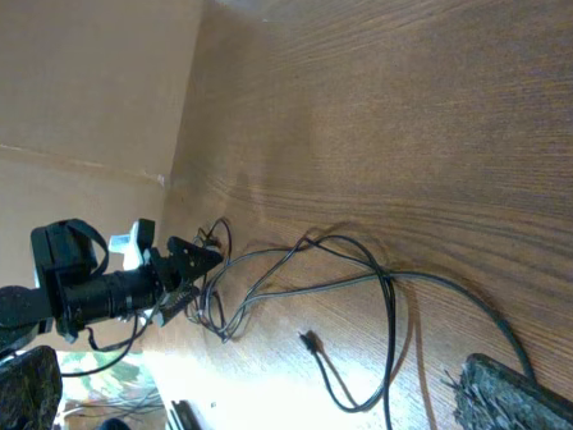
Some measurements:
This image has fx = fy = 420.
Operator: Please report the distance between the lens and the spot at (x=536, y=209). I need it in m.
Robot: 0.223 m
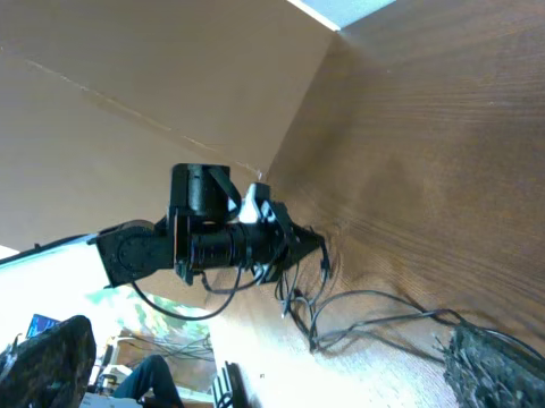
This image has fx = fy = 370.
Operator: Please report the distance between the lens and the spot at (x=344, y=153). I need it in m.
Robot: 0.625 m
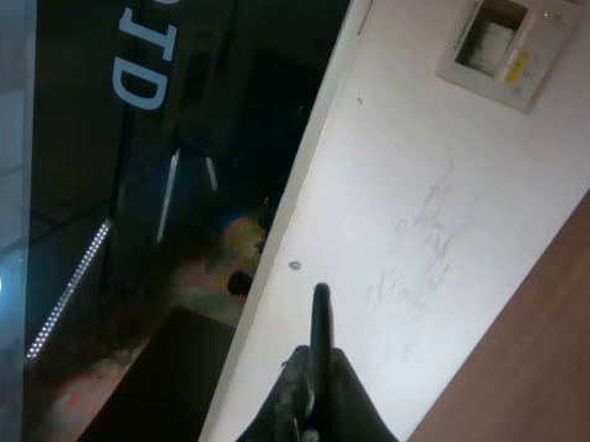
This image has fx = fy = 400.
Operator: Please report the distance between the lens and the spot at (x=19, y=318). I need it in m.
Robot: 0.824 m
